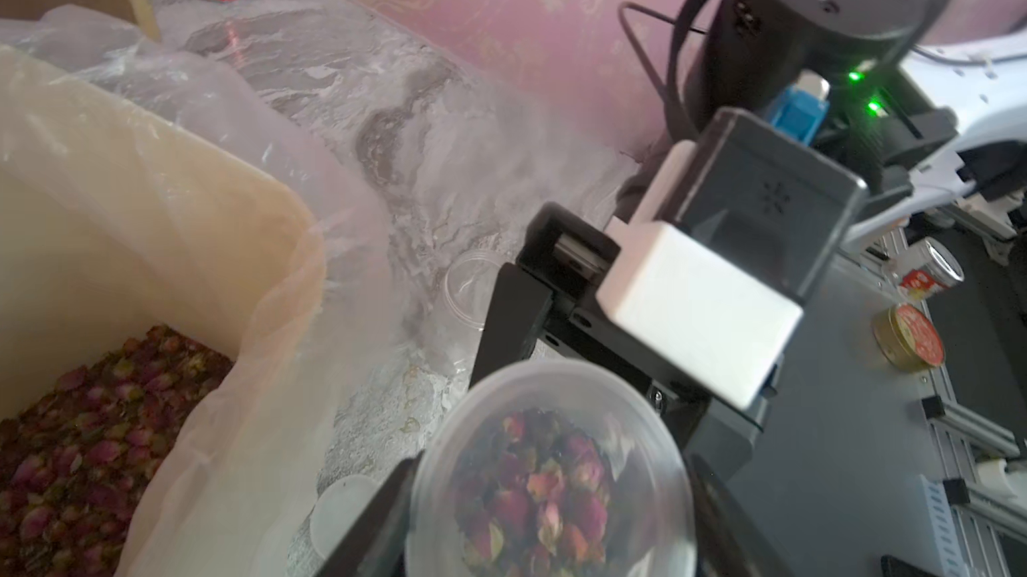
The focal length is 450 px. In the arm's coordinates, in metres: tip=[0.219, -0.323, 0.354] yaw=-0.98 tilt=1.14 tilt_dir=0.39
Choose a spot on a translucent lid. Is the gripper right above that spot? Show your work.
Translucent lid: at (553, 504)
Spot straight below the gripper: (555, 477)
Offset right in the image ≈ -0.005 m
Offset up in the image ≈ -0.006 m
Image right, in the arm's axes = (cos(yaw), sin(yaw)) = (cos(-0.98), sin(-0.98)) = (0.557, -0.830)
Image up, in the arm's axes = (-sin(yaw), cos(yaw)) = (0.830, 0.557)
Move = offset right × image right + offset up × image up = -0.005 × (0.557, -0.830) + (-0.006) × (0.830, 0.557) = (-0.008, 0.001) m
New position = tip + move = (0.219, -0.323) + (-0.008, 0.001) = (0.211, -0.322) m
Distance to move = √((-0.008)² + 0.001²) = 0.008 m
Lined up (within 0.02 m)? 0.008 < 0.02, so yes
